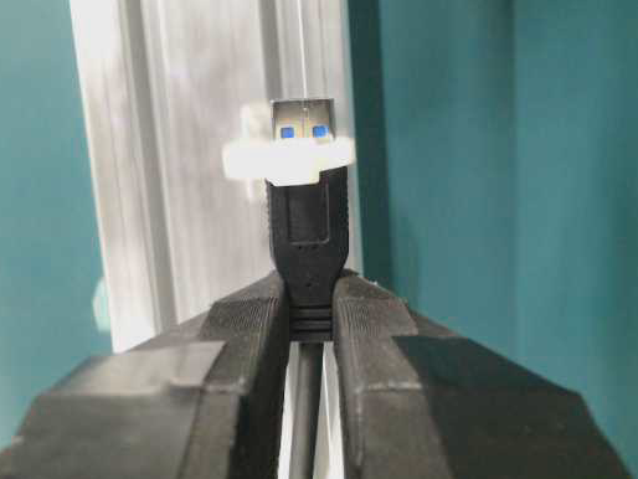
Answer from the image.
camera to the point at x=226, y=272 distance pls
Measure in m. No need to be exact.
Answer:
0.21 m
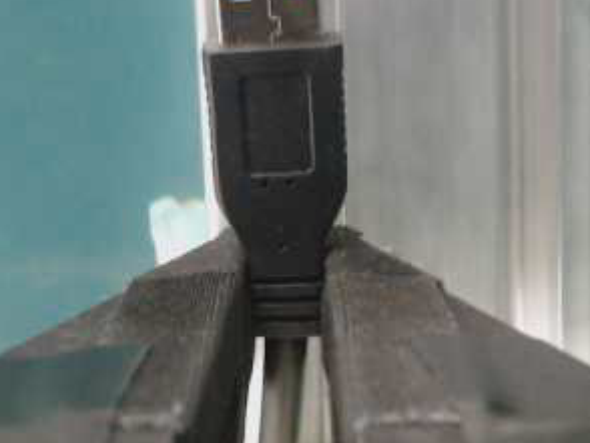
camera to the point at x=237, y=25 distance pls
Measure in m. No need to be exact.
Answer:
0.15 m
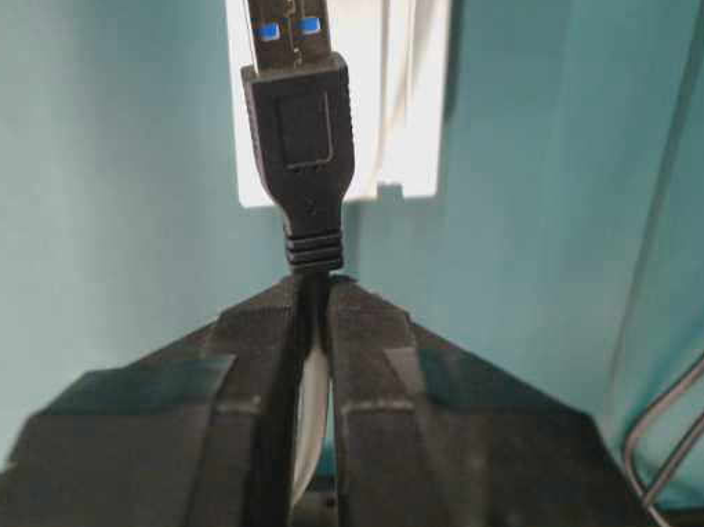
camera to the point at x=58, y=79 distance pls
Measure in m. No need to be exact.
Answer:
0.27 m
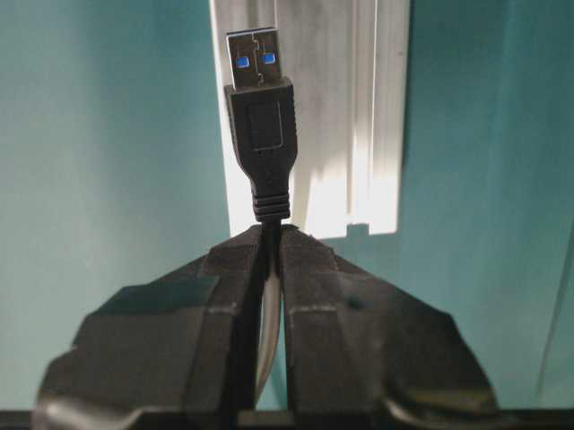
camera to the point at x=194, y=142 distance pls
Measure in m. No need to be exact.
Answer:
0.21 m
